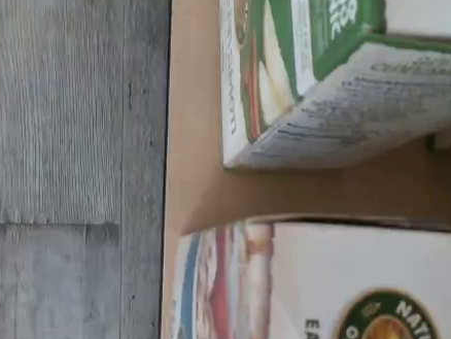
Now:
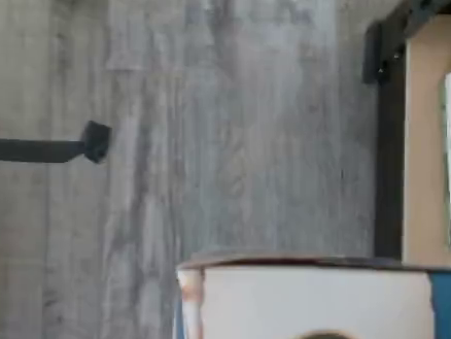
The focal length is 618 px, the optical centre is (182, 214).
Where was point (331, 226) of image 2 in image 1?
[113, 152]
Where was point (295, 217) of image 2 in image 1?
[65, 140]
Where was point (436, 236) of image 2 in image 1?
[206, 148]
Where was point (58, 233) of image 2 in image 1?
out of view
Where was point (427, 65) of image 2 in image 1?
out of view
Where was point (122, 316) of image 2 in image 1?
out of view
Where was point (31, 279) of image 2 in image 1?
out of view
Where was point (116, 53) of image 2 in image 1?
out of view
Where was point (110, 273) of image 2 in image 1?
out of view
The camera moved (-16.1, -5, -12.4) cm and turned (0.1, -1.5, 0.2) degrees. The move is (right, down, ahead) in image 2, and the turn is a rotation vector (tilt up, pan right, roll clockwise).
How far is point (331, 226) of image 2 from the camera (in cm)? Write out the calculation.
Match in image 1: (113, 152)
Lens distortion: small
Without the rotation = (113, 152) rotated by (-0.1, 1.5, -0.2) degrees = (129, 153)
Disparity in x = 129 - 331 = -202 px
Pixels from centre = 129 - 182 = -53 px
Depth = (focal length * move right - pixels from centre * move ahead) / disparity = (618 * (-16.1) - (-53) * (-12.4)) / (-202) = (-9949.8 - 657.2) / (-202) = -10607 / (-202) = 52.5 cm
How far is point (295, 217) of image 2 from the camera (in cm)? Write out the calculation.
Match in image 1: (65, 140)
Lens distortion: small
Without the rotation = (65, 140) rotated by (-0.1, 1.5, -0.2) degrees = (81, 142)
Disparity in x = 81 - 295 = -214 px
Pixels from centre = 81 - 182 = -101 px
Depth = (focal length * move right - pixels from centre * move ahead) / disparity = (618 * (-16.1) - (-101) * (-12.4)) / (-214) = (-9949.8 - 1252.4) / (-214) = -11202.2 / (-214) = 52.3 cm
